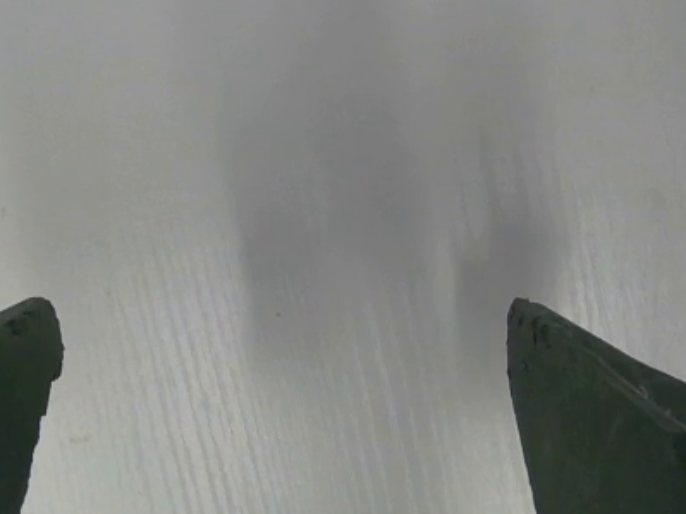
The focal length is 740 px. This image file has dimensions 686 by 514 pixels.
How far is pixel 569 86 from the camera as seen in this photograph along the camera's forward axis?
20.2 centimetres

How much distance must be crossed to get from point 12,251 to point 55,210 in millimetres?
19

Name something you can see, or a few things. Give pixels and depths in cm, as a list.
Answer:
- table (305,30): 20.8 cm

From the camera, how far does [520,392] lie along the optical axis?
14.1 centimetres

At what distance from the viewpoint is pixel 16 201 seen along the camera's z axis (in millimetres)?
220

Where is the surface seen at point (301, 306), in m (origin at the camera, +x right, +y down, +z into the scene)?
(-0.012, 0.014, 0.214)

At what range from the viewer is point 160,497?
0.731ft

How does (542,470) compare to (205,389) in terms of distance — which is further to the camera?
(205,389)

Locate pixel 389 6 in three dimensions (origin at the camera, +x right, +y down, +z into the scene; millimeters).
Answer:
(13, -70, 205)

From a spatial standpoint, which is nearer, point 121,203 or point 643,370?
point 643,370

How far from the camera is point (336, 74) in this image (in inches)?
8.18

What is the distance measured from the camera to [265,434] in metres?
0.218

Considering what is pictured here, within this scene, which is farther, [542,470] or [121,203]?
[121,203]

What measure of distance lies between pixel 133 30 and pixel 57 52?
0.081ft

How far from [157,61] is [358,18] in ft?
0.197

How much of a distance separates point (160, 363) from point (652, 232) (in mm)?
144

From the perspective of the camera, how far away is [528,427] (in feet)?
0.440

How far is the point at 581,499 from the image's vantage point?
0.109 metres
